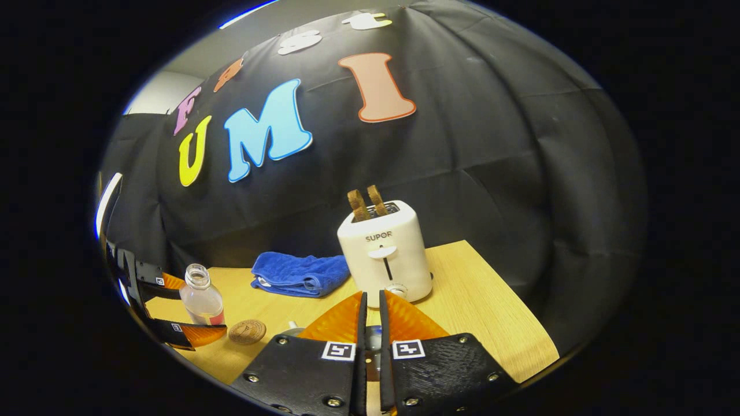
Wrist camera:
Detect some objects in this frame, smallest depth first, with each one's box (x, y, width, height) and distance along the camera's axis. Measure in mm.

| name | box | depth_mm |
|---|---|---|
| white toaster | [337, 200, 95, 108] | 231 |
| orange letter I | [338, 53, 78, 69] | 422 |
| blue letter M | [224, 79, 88, 104] | 433 |
| blue towel | [251, 252, 99, 46] | 452 |

